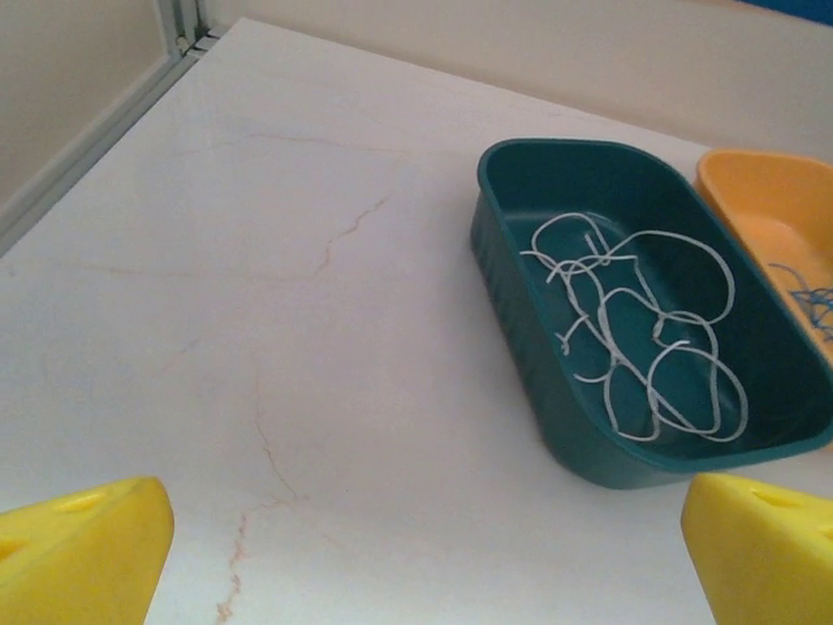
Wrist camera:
How far to the left or right of where the gripper is pointing is the dark teal bin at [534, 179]? Round it. Use a full sentence.
The side-to-side move that centers the gripper on the dark teal bin is 0.08m to the right.
Compute the depth of the dark teal bin in camera coordinates. Round it. Use a full sentence.
The range from the camera to the dark teal bin is 0.38m.
